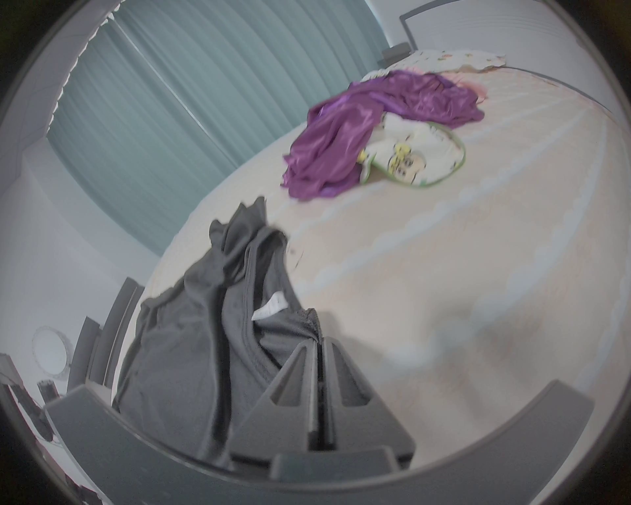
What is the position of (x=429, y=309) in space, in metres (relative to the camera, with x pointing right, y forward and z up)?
(0.065, 0.083, -0.032)

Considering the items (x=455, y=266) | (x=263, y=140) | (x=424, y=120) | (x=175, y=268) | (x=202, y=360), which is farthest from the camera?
(x=263, y=140)

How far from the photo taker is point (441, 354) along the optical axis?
6.6 cm

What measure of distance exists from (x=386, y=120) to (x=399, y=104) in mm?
82

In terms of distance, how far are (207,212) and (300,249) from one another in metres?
0.64

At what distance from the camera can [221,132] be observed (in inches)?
43.26

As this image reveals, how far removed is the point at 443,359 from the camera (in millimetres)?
64

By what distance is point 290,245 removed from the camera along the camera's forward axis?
18.2cm

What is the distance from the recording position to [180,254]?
0.47 m

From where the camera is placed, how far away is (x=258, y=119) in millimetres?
1097

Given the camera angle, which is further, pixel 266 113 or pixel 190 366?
pixel 266 113

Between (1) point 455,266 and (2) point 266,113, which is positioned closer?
(1) point 455,266

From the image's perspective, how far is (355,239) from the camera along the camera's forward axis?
0.14 m

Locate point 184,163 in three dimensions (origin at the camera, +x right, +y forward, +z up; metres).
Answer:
(-1.173, 1.183, 0.801)

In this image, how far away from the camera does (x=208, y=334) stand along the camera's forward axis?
135 mm

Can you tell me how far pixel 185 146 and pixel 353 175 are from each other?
66.34 inches

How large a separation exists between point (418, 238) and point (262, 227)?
0.16 m

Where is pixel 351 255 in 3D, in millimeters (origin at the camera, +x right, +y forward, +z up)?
(29, 134, -2)

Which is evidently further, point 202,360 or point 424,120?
point 424,120

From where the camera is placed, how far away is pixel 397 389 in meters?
0.07

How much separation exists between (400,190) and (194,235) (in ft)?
1.93

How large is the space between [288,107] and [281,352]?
1561mm

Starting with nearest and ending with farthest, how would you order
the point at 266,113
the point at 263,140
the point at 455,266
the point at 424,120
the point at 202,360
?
the point at 455,266 → the point at 202,360 → the point at 424,120 → the point at 266,113 → the point at 263,140
